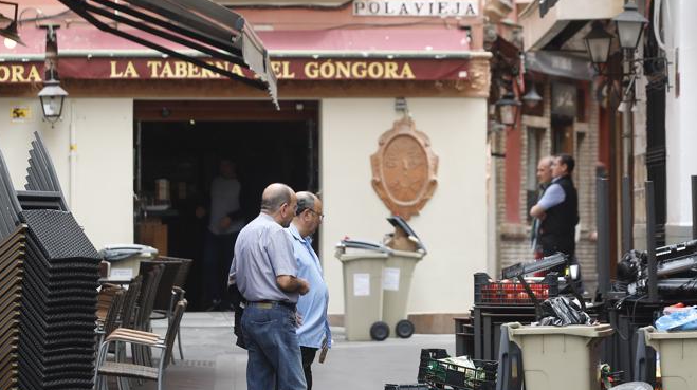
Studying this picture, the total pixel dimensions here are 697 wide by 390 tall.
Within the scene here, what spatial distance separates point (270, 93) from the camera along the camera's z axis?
1701cm

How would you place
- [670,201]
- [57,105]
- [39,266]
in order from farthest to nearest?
[57,105] > [670,201] > [39,266]

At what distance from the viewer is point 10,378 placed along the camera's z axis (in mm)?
10264

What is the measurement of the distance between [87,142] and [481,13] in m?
5.08

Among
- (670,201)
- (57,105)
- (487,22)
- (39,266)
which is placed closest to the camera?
(39,266)

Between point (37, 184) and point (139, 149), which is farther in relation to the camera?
point (139, 149)

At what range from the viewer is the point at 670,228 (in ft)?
55.4

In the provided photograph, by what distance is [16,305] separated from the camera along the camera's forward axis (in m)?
10.3

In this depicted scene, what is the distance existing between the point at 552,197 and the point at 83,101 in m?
6.20

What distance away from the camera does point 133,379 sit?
15.9m

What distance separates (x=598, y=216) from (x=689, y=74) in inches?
158

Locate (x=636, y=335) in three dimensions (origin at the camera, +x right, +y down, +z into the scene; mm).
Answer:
(1923, 939, 12798)

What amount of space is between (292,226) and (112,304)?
2404 millimetres

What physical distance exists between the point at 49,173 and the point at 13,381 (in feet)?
5.45

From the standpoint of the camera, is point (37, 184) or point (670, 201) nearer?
point (37, 184)

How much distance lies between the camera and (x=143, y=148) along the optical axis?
25.5 metres

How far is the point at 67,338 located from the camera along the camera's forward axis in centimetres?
1050

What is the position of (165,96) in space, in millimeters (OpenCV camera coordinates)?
(-2253, -1210, 23265)

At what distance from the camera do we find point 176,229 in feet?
84.8

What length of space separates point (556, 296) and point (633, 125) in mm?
8023

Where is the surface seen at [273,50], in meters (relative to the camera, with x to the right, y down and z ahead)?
(-0.90, -1.75, 22.79)

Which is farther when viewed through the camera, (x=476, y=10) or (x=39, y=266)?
(x=476, y=10)

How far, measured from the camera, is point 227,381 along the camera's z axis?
17.0m
